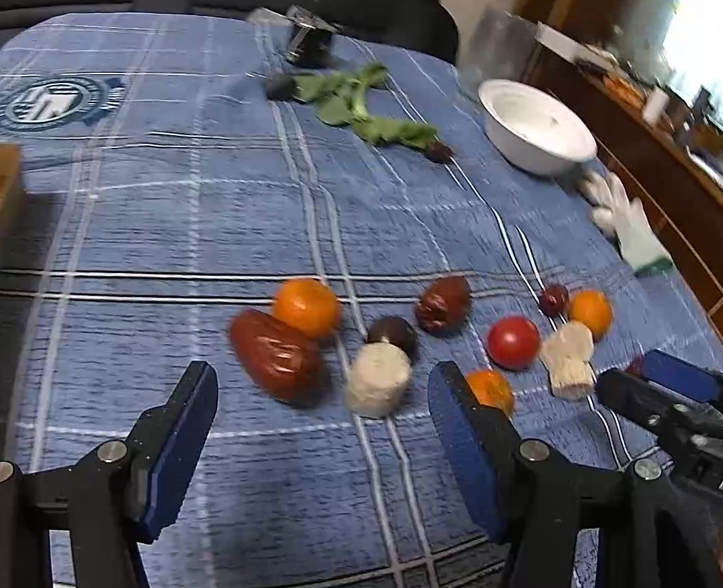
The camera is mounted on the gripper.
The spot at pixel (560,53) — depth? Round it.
approximately 0.85 metres
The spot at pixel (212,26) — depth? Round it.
approximately 0.48 metres
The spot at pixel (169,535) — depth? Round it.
approximately 0.12 metres
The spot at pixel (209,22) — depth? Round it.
approximately 0.48 metres
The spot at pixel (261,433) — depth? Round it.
approximately 0.16 metres
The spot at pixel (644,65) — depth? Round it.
approximately 0.83 metres
